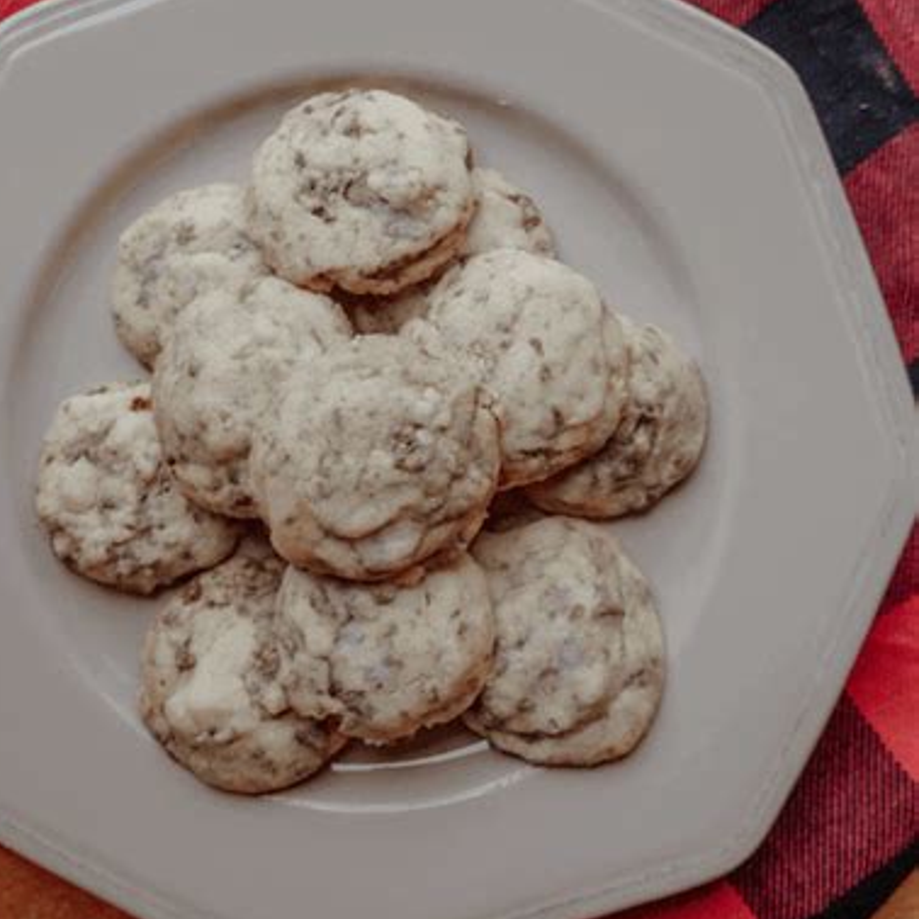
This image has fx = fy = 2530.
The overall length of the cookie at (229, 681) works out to 5.3 cm.
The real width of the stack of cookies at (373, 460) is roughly 15.5 cm.
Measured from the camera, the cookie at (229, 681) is 59.6 cm away.
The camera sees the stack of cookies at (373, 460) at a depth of 55.5 cm.
